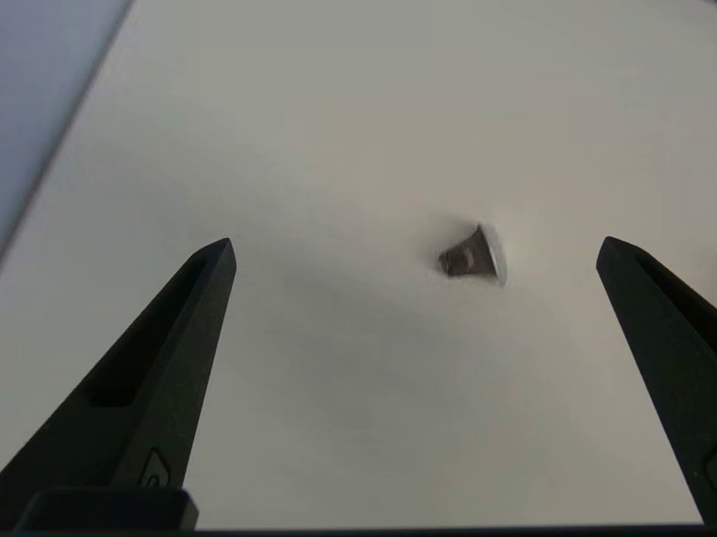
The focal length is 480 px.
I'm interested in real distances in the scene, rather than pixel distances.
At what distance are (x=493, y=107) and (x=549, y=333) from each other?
0.12 metres

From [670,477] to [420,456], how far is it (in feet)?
0.44

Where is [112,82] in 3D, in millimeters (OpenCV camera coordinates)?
(-134, -101, 270)

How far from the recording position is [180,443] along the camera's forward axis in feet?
0.28

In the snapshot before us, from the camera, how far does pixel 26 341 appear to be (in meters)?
0.27

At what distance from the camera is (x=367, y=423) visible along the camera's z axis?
257 mm

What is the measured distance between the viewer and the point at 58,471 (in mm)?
64

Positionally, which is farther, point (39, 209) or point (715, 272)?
point (39, 209)

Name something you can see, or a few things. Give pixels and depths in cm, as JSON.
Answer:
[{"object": "coffee capsule", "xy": [473, 256], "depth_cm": 23.0}]

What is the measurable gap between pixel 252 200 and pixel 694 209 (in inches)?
9.30

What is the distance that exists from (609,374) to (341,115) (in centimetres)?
19.9

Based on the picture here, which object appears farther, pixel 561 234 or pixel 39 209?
pixel 39 209

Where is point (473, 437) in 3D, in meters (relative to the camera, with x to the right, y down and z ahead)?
(0.062, 0.090, 0.253)

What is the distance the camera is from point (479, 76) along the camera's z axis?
0.25 metres

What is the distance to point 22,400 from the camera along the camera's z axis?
27.2cm

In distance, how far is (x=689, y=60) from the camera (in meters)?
0.24

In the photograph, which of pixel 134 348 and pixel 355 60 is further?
pixel 355 60

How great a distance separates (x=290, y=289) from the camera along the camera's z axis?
0.26 m
